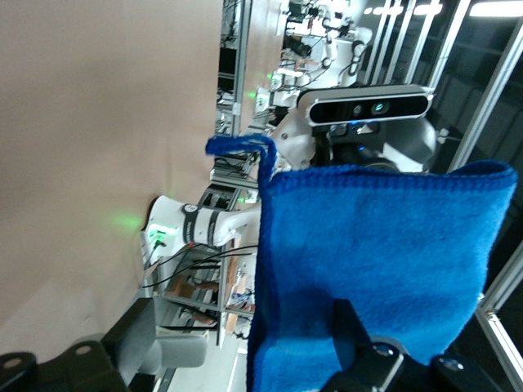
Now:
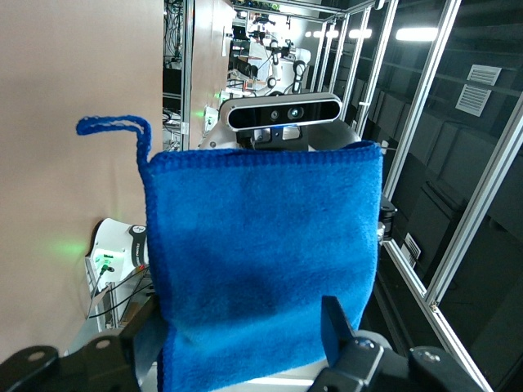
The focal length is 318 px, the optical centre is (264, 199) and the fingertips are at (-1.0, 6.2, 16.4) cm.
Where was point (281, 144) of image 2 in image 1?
[357, 140]
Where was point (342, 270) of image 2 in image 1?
[446, 298]
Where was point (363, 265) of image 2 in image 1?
[469, 293]
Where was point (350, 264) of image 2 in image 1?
[455, 291]
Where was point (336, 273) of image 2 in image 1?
[439, 301]
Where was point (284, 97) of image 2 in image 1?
[367, 90]
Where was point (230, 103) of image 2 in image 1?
[311, 95]
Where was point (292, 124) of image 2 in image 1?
[374, 120]
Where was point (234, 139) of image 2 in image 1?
[309, 132]
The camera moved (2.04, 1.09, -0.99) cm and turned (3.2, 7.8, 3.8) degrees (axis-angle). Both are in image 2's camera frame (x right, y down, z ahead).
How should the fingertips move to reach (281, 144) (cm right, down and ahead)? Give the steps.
In image 1: (357, 140)
Lens distortion: small
Without the rotation = (357, 140) rotated by (-3.2, -7.8, -3.8) degrees = (308, 155)
Disparity in x = 308 - 281 = 27 px
Pixels from centre = 308 - 264 = 44 px
Depth = (focal length * move right - pixels from centre * move ahead) / disparity = (318 * 2.04 - 44 * (-0.99)) / 27 = (648.72 - (-43.56)) / 27 = 692.28 / 27 = 25.6 cm
Right of the camera = (x - centre x) * depth / focal length = (281 - 264) * 25.6 / 318 = 1.4 cm
Down from the camera = (y - centre y) * depth / focal length = (144 - 199) * 25.6 / 318 = -4.4 cm
Offset = (right, down, depth) - fingertips = (1.4, -4.4, 25.6) - (-1.0, 6.2, 16.4) = (2.4, -10.6, 9.2) cm
Is that point where the fingertips would close? no
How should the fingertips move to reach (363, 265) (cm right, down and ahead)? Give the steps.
In image 1: (469, 293)
Lens distortion: small
Without the rotation = (469, 293) rotated by (-3.2, -7.8, -3.8) degrees = (421, 293)
Disparity in x = 421 - 363 = 58 px
Pixels from centre = 421 - 264 = 157 px
Depth = (focal length * move right - pixels from centre * move ahead) / disparity = (318 * 2.04 - 157 * (-0.99)) / 58 = (648.72 - (-155.43)) / 58 = 804.15 / 58 = 13.9 cm
Right of the camera = (x - centre x) * depth / focal length = (363 - 264) * 13.9 / 318 = 4.3 cm
Down from the camera = (y - centre y) * depth / focal length = (265 - 199) * 13.9 / 318 = 2.9 cm
Offset = (right, down, depth) - fingertips = (4.3, 2.9, 13.9) - (-1.0, 6.2, 16.4) = (5.3, -3.3, -2.5) cm
Is that point where the fingertips would close? no
